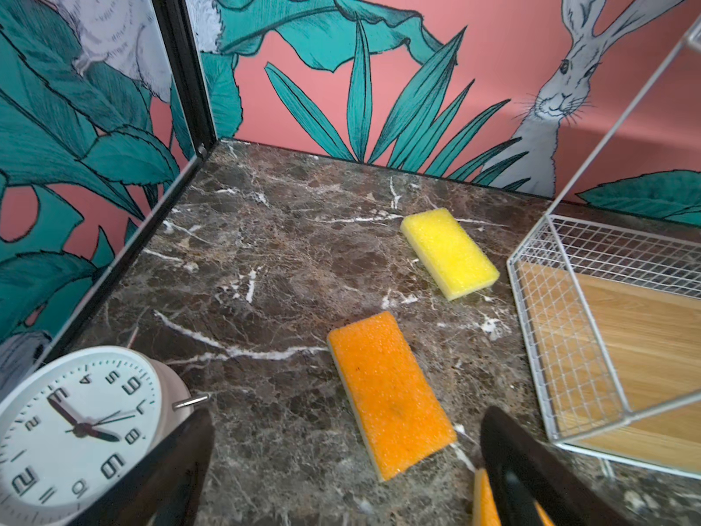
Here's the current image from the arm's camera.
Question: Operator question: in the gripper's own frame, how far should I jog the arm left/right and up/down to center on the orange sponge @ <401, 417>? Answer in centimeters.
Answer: right 4.6; down 13.1

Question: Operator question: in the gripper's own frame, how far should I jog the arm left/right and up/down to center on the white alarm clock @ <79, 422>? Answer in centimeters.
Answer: left 17.4; down 9.1

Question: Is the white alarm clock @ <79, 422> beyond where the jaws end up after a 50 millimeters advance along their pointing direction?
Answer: Yes

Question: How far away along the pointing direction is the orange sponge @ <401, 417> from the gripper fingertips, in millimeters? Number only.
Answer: 96

